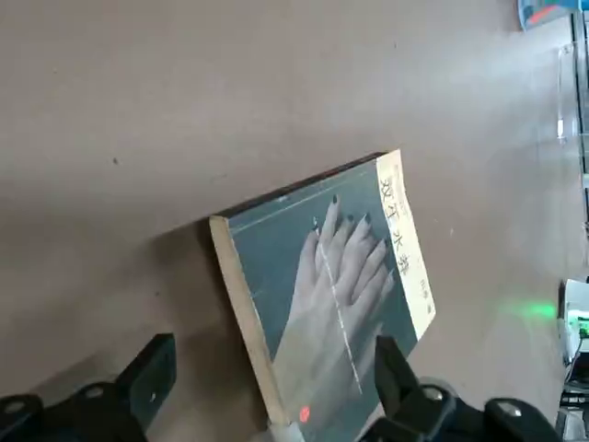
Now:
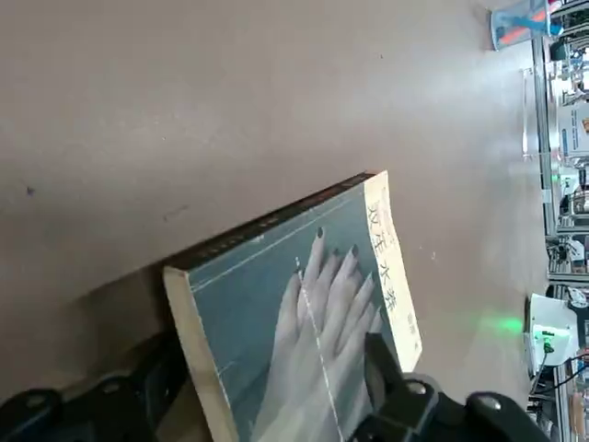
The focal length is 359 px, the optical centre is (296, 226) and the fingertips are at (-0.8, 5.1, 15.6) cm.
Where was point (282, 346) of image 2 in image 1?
[302, 287]
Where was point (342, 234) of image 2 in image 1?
[357, 204]
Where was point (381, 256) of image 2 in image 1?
[394, 225]
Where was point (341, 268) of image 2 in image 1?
[355, 231]
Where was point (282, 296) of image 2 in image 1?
[301, 247]
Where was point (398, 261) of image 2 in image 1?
[412, 232]
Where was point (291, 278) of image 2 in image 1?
[309, 234]
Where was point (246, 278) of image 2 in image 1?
[272, 229]
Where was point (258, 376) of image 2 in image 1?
[282, 307]
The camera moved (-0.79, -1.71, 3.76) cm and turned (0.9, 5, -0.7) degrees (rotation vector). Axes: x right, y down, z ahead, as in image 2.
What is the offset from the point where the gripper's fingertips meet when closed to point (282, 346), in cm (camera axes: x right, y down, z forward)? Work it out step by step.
Match in image 1: (302, 287)
Lens distortion: small
With the camera's turn undone = (302, 287) rotated by (-0.9, -5, 0.7) degrees = (270, 293)
Parallax in y = 293 - 346 = -53 px
Pixels from centre = 293 - 226 = 67 px
Depth = (focal length * move down - pixels from centre * move ahead) / parallax = (359 * (-1.71) - 67 * 3.76) / (-53) = (-613.89 - 251.92) / (-53) = -865.81 / (-53) = 16.3 cm
Right of the camera = (x - centre x) * depth / focal length = (282 - 296) * 16.3 / 359 = -0.6 cm
Down from the camera = (y - centre y) * depth / focal length = (346 - 226) * 16.3 / 359 = 5.4 cm
From the fingertips = (right, down, depth) - fingertips = (-0.6, 5.4, 16.3) - (-0.8, 5.1, 15.6) = (0.2, 0.3, 0.7) cm
Would closing now pinch that exact spot? maybe
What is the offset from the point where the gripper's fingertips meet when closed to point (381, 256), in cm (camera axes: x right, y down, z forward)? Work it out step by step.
Match in image 1: (394, 225)
Lens distortion: small
With the camera's turn undone = (394, 225) rotated by (-0.9, -5, 0.7) degrees = (361, 232)
Parallax in y = 232 - 256 = -24 px
Pixels from centre = 232 - 226 = 6 px
Depth = (focal length * move down - pixels from centre * move ahead) / parallax = (359 * (-1.71) - 6 * 3.76) / (-24) = (-613.89 - 22.56) / (-24) = -636.45 / (-24) = 26.5 cm
Right of the camera = (x - centre x) * depth / focal length = (381 - 296) * 26.5 / 359 = 6.3 cm
Down from the camera = (y - centre y) * depth / focal length = (256 - 226) * 26.5 / 359 = 2.2 cm
From the fingertips = (right, down, depth) - fingertips = (6.3, 2.2, 26.5) - (-0.8, 5.1, 15.6) = (7.1, -2.9, 10.9) cm
Would closing now pinch that exact spot? no
